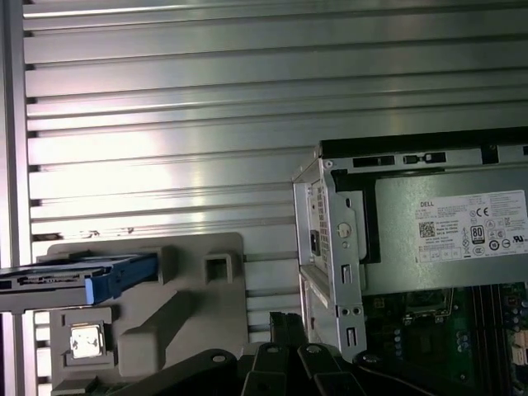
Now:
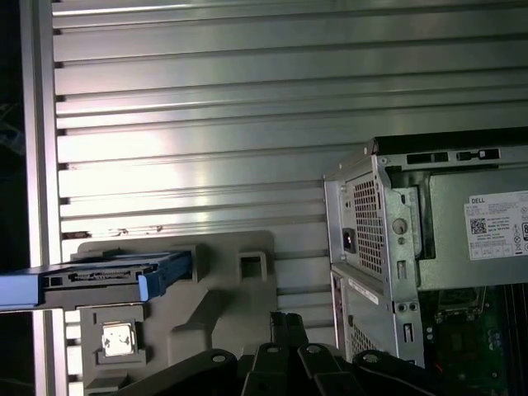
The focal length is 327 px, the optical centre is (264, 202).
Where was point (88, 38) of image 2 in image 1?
[59, 40]
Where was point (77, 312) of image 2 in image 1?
[47, 314]
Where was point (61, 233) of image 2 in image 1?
[31, 234]
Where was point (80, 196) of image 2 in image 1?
[52, 198]
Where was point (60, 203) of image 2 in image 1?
[31, 205]
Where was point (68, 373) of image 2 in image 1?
[38, 375]
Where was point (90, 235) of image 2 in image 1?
[61, 237]
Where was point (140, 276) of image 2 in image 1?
[87, 280]
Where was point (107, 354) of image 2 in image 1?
[75, 356]
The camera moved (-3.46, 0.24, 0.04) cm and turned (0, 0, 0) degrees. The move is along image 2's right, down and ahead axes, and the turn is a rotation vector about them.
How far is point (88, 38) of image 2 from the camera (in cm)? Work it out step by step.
Match in image 1: (59, 40)
Lens distortion: small
Without the rotation = (59, 40) rotated by (0, 0, 0) degrees = (59, 40)
Shift in x = 59 - 88 = -29 px
Pixels from centre = 59 - 264 = -205 px
Depth = (focal length * move right - pixels from centre * move ahead) / shift = (327 * (-3.46) - (-205) * 0.04) / (-29) = (-1131.42 - (-8.2)) / (-29) = -1123.22 / (-29) = 38.7 cm
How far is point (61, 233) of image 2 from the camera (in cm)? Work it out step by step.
Match in image 1: (31, 234)
Lens distortion: small
Without the rotation = (31, 234) rotated by (0, 0, 0) degrees = (31, 234)
Shift in x = 31 - 61 = -30 px
Pixels from centre = 31 - 264 = -233 px
Depth = (focal length * move right - pixels from centre * move ahead) / shift = (327 * (-3.46) - (-233) * 0.04) / (-30) = (-1131.42 - (-9.32)) / (-30) = -1122.1 / (-30) = 37.4 cm
